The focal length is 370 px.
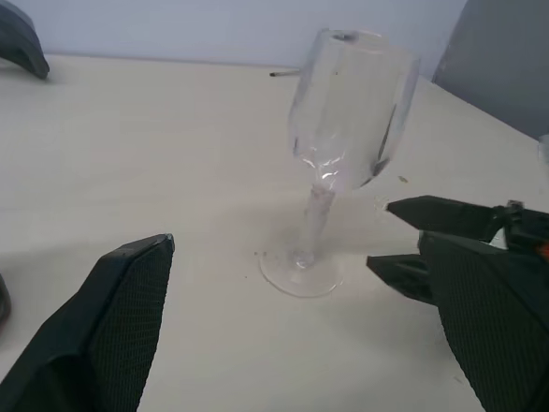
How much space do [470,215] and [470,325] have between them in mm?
191

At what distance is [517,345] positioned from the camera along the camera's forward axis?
0.216 feet

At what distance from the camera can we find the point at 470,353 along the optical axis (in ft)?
0.260

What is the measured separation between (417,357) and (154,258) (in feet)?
0.734

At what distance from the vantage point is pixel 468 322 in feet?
0.266

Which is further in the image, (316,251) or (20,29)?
(20,29)

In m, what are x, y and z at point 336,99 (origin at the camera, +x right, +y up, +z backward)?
(0.033, 0.057, -0.200)

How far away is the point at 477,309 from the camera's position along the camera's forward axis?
0.256 ft

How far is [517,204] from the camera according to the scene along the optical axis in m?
0.235

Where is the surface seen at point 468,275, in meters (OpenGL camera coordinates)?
(0.043, -0.016, -0.082)

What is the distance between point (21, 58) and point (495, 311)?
56.9 centimetres

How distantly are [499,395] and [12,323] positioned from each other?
254 mm

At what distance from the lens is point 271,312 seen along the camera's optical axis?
26.0cm

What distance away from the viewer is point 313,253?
0.300 metres

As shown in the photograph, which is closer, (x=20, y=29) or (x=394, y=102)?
(x=394, y=102)

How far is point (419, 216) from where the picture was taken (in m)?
0.268

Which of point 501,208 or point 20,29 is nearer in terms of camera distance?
point 501,208
